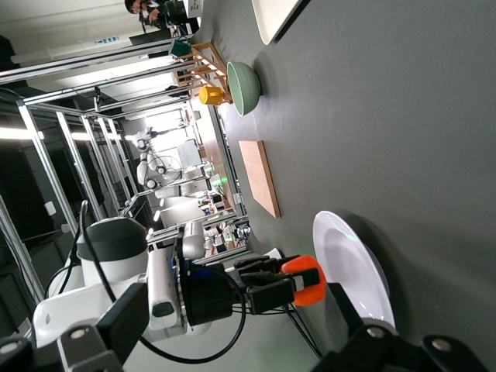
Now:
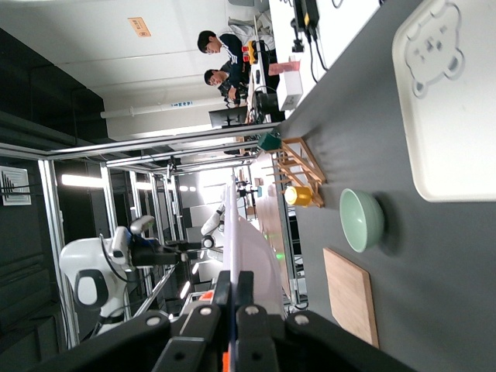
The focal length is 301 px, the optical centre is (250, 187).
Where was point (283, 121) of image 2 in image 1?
[197, 31]
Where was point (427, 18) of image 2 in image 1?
out of view
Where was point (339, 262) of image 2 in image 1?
[246, 144]
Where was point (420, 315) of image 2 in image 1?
[285, 151]
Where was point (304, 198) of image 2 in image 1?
[215, 96]
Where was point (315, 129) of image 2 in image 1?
[215, 28]
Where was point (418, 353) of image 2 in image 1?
[290, 183]
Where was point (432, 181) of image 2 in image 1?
[268, 28]
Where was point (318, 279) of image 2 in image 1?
[243, 174]
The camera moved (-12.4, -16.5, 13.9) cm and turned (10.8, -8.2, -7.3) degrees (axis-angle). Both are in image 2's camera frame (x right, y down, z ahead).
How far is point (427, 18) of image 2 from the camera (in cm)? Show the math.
In image 1: out of view, so can't triangulate
Estimated depth ≈ 40.9 cm
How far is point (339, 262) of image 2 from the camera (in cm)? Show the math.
In image 1: (246, 144)
Lens distortion: small
Without the rotation = (246, 144) rotated by (-10.8, 8.2, 7.3) degrees = (291, 203)
Parallax in y = 203 - 262 = -59 px
Pixels from centre = 203 - 187 = 16 px
Depth = (focal length × move down - pixels from centre × move ahead) / parallax = (301 × (-16.5) - 16 × 13.9) / (-59) = (-4966.5 - 222.4) / (-59) = -5188.9 / (-59) = 87.9 cm
